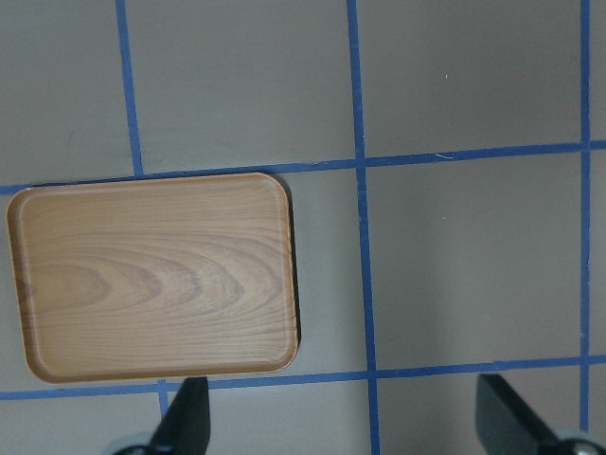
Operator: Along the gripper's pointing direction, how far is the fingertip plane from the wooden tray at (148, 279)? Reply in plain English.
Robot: 332 millimetres forward.
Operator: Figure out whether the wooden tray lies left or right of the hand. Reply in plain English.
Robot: Looks like left.
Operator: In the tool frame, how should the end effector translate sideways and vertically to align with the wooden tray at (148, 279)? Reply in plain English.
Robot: Move 193 millimetres left and 37 millimetres down.
